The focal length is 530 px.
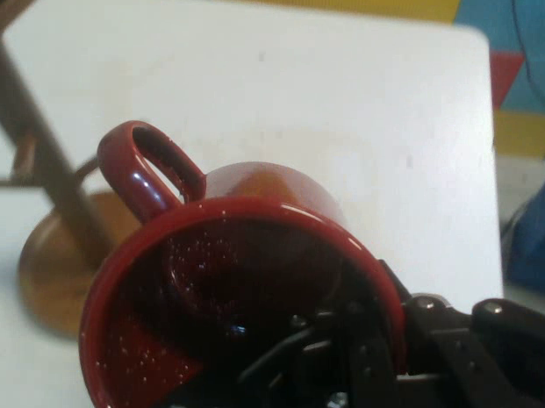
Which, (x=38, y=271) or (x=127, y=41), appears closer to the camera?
(x=38, y=271)

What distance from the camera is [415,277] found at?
47.7 cm

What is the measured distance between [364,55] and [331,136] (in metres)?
0.135

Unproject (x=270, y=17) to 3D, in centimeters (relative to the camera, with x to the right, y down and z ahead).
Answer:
(-0.2, -23.8, 67.7)

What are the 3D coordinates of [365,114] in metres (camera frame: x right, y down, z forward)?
(0.103, -0.099, 0.586)

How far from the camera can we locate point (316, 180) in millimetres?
537

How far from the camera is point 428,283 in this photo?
1.550 ft

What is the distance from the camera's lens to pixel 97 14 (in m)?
0.681

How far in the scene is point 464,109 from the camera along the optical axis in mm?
589

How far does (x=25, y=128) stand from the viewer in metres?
0.304

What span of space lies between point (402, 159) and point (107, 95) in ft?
1.096

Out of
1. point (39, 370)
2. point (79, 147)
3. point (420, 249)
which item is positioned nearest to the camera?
point (39, 370)

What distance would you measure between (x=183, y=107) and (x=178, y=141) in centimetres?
5.0

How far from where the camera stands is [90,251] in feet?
1.407

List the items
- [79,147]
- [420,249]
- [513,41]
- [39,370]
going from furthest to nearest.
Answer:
[513,41], [79,147], [420,249], [39,370]

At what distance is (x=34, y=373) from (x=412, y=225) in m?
0.352

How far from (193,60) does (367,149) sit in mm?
238

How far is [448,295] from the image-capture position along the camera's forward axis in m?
0.466

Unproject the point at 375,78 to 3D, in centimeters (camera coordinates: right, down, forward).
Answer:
(11.9, -14.6, 61.6)

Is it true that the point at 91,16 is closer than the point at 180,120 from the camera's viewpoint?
No

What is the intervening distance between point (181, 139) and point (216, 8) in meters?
0.221

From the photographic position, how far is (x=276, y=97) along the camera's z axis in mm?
601

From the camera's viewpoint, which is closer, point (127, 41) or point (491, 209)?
point (491, 209)
